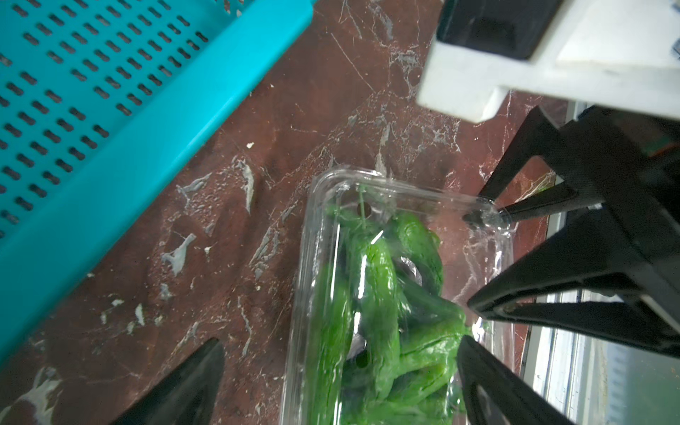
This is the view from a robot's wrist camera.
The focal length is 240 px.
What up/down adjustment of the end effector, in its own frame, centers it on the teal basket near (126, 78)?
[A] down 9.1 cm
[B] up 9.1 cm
B
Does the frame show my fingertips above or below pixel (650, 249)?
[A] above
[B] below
B
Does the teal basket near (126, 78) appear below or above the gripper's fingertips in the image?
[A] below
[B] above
B
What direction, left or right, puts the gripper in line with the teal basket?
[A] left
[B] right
A
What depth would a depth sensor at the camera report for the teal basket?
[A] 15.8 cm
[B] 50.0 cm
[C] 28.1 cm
A
